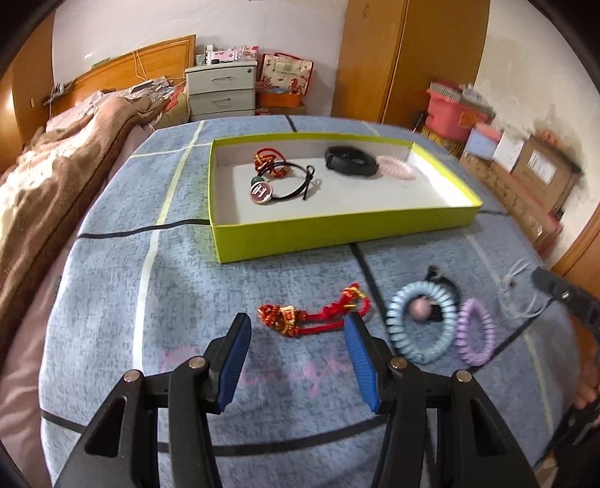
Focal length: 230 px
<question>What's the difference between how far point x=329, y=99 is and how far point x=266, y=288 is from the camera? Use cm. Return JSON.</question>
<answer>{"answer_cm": 134.7}</answer>
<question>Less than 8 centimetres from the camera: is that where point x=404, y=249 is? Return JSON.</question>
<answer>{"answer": false}</answer>
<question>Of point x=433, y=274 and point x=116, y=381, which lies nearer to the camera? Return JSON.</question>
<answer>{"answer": "point x=116, y=381"}</answer>
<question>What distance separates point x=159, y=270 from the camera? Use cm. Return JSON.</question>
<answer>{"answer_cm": 14.2}</answer>
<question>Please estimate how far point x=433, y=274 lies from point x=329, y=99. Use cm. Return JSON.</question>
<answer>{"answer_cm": 185.0}</answer>
